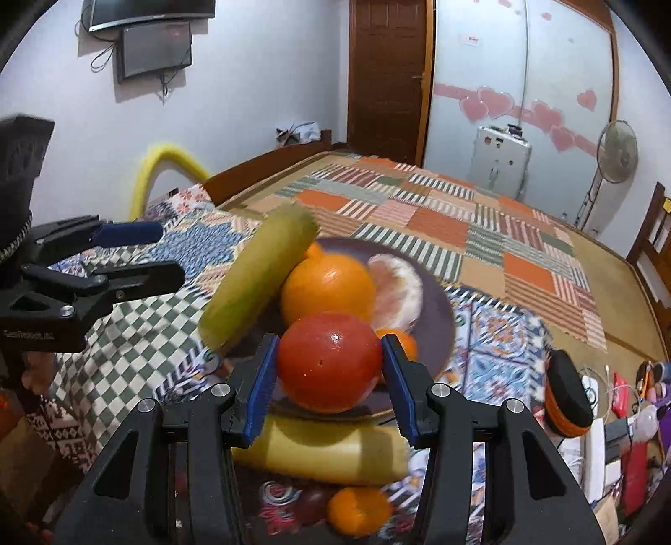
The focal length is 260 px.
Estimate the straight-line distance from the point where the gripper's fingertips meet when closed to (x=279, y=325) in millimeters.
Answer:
85

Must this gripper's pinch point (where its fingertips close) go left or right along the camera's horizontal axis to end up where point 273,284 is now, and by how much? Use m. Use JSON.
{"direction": "left", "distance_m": 0.036}

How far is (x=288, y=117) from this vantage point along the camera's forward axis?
5.830ft

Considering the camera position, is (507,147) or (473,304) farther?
(507,147)

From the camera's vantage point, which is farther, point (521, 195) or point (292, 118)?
point (292, 118)

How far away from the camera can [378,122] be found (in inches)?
90.21

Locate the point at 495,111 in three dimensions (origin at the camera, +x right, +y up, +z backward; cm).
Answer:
(119.0, 118.7, -126.6)

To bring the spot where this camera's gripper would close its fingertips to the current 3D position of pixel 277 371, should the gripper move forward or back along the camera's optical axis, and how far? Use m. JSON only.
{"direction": "back", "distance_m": 0.023}

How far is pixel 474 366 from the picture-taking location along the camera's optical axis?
7.16 inches

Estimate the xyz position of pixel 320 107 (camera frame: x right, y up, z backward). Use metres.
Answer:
(-0.066, 1.626, -2.087)

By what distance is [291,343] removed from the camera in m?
0.104

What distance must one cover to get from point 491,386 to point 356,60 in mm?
2916

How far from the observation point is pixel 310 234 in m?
0.169

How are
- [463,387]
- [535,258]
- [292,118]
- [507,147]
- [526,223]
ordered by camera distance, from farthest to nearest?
[292,118]
[507,147]
[526,223]
[535,258]
[463,387]

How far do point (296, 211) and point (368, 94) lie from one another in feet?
8.963

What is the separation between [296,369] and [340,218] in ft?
2.202

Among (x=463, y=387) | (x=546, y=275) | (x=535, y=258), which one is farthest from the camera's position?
(x=535, y=258)

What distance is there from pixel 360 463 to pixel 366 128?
2863 millimetres

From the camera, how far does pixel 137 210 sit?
3.296 feet

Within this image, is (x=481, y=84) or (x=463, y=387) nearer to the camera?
(x=463, y=387)

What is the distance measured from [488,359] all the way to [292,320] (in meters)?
0.168

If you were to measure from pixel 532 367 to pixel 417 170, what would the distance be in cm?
112.3

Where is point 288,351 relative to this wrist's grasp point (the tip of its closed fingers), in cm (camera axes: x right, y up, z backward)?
(-1.7, 0.7, 2.6)

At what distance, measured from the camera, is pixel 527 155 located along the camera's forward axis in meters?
1.069

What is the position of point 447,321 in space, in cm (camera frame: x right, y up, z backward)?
(9.6, -3.5, -19.0)

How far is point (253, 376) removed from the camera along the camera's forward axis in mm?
85

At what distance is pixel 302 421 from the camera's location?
0.128 meters
